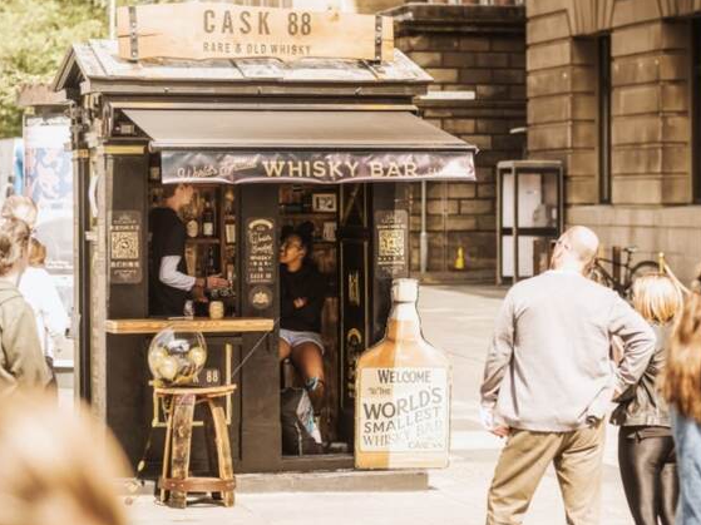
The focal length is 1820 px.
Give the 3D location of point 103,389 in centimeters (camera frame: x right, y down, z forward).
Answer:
(-153, 79, 1129)

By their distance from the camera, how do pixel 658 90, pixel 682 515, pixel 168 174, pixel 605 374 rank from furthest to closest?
pixel 658 90 → pixel 168 174 → pixel 605 374 → pixel 682 515

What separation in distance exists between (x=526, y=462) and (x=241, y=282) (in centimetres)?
385

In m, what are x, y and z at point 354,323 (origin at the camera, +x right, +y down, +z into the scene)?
(0.03, 0.42, 12.31)

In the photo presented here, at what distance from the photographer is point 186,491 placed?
35.0 ft

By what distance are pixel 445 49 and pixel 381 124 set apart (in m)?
29.3

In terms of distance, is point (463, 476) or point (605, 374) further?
point (463, 476)

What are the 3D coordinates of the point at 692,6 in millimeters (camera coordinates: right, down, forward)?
(5631, -4208, 29884)

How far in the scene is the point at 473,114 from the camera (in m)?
40.9

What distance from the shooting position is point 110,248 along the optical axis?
11.2 m

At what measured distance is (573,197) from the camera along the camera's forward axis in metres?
34.6

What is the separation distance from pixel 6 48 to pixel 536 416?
4748cm

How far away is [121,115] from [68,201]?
982 centimetres

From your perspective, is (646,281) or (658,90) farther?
(658,90)

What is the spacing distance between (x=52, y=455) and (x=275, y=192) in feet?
31.6

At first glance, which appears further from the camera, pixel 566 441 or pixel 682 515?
pixel 566 441

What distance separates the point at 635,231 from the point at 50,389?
2384 centimetres

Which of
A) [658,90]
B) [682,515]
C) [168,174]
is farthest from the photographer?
[658,90]

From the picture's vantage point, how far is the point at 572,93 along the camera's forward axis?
34.4 metres

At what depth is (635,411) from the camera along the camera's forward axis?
802 cm

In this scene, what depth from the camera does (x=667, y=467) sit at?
26.4 feet

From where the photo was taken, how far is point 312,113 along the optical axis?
464 inches

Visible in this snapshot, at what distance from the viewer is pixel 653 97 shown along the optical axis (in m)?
31.0
